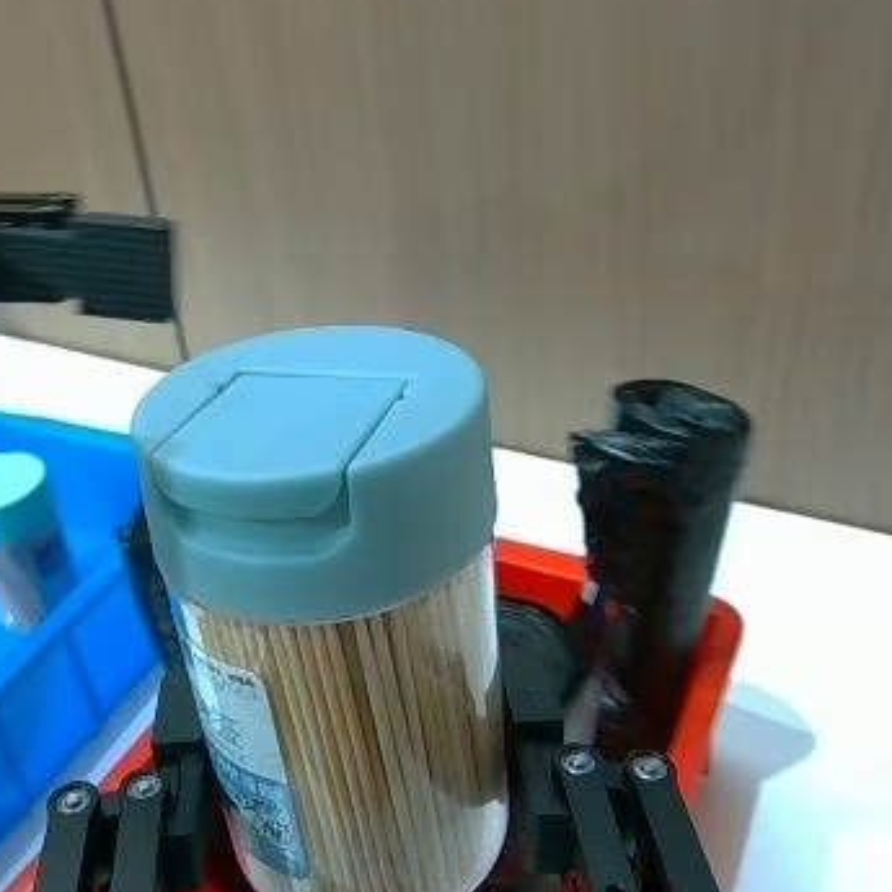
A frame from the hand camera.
- camera-to-pale blue lid located at (316, 461) distance (inches): 4
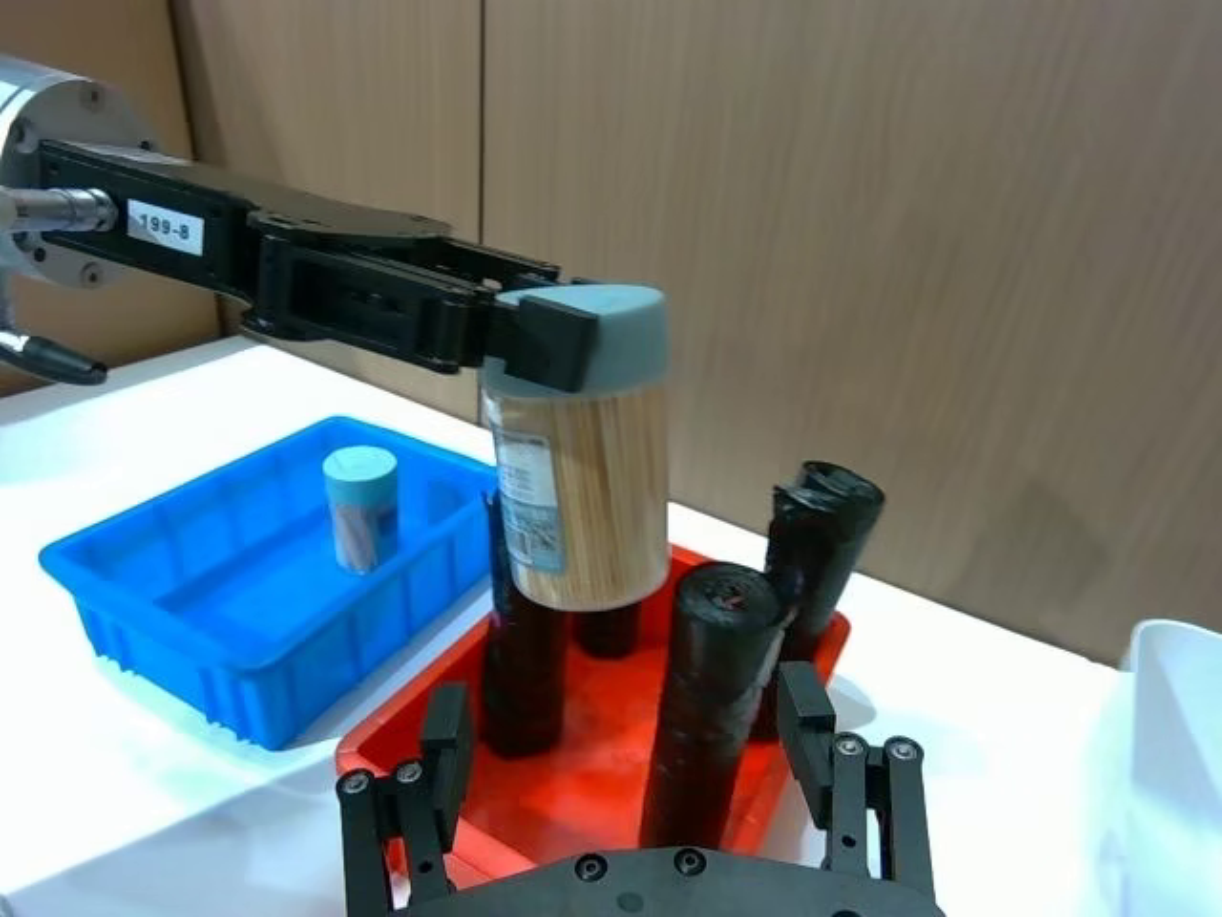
- camera-to-pale blue lid located at (363, 478) distance (inches): 20
